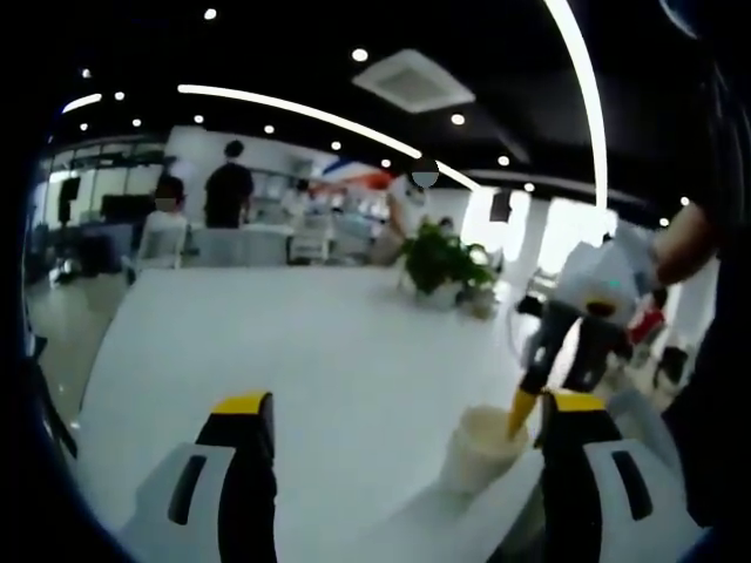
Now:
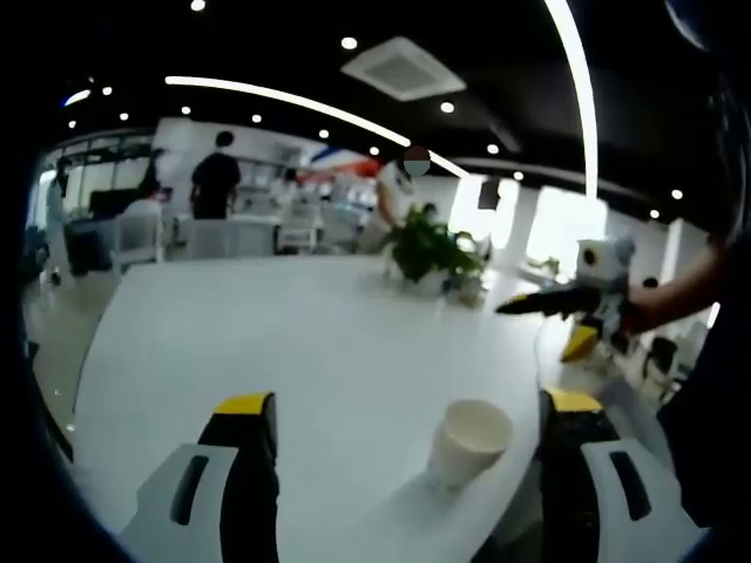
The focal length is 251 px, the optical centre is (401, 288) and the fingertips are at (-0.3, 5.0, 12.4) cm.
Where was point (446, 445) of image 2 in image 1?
[460, 452]
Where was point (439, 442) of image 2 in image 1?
[453, 450]
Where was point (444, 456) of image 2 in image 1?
[458, 464]
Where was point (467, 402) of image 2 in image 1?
[480, 409]
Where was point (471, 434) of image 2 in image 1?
[485, 440]
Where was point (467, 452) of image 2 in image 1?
[482, 459]
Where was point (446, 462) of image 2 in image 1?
[460, 470]
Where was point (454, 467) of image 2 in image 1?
[469, 474]
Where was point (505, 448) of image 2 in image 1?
[518, 454]
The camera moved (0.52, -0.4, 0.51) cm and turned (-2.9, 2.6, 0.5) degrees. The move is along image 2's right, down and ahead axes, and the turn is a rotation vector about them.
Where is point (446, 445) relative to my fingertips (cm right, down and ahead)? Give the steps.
Same point in image 1: (460, 452)
Lens distortion: too large to triangulate
Depth by eye ≈ 18.5 cm
Right of the camera ≈ 3.9 cm
Down from the camera ≈ 13.6 cm
Offset = (right, down, depth) - fingertips = (3.9, 13.6, 18.5) - (-0.3, 5.0, 12.4) = (4.2, 8.6, 6.1) cm
Between the fingers? no
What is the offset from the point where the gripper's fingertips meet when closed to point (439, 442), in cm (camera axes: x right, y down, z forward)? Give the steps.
Same point in image 1: (453, 450)
Lens distortion: too large to triangulate
Depth by eye ≈ 19.5 cm
Right of the camera ≈ 3.4 cm
Down from the camera ≈ 14.0 cm
Offset = (right, down, depth) - fingertips = (3.4, 14.0, 19.5) - (-0.3, 5.0, 12.4) = (3.7, 9.0, 7.1) cm
Between the fingers? no
